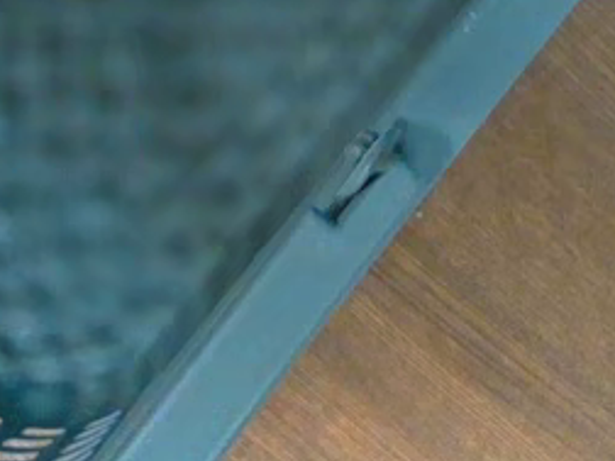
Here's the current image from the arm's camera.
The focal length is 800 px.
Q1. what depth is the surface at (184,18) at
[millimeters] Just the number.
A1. 426

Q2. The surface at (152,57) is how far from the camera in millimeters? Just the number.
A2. 421

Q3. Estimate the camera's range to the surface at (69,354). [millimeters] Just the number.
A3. 391

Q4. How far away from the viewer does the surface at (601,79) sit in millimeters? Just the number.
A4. 464

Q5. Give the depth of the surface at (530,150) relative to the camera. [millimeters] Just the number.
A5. 453

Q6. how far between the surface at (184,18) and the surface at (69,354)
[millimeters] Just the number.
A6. 176

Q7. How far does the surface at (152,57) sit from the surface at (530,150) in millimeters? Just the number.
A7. 210

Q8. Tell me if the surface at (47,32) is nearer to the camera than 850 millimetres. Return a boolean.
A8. true

